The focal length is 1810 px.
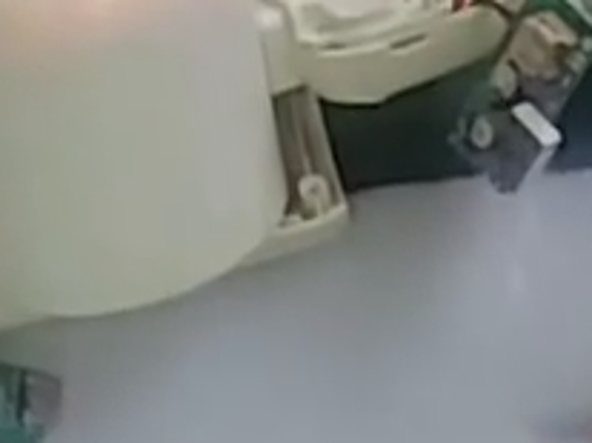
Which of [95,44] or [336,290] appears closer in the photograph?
[95,44]

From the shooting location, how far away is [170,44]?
0.878 feet

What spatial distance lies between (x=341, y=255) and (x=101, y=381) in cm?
4.5

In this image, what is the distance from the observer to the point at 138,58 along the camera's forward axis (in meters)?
0.27

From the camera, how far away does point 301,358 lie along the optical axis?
0.960ft

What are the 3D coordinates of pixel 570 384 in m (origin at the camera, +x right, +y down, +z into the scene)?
(0.043, 0.025, 0.281)

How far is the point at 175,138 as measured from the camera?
27.4 cm

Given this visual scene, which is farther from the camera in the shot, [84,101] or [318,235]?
[318,235]

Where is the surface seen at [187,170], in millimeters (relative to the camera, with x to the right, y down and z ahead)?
(-17, -8, 276)

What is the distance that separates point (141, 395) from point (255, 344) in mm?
20

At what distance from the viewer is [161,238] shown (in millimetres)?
279

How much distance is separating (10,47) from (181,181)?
0.03 meters

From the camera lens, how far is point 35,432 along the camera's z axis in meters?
0.29

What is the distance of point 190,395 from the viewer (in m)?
0.29

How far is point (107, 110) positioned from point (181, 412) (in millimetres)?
53

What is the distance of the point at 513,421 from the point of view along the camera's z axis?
281 millimetres

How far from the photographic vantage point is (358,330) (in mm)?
293

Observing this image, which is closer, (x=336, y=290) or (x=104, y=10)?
(x=104, y=10)

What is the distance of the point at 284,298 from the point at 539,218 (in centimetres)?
4.4

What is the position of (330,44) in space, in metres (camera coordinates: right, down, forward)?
(0.005, -0.028, 0.289)

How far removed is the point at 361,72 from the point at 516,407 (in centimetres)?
5.9
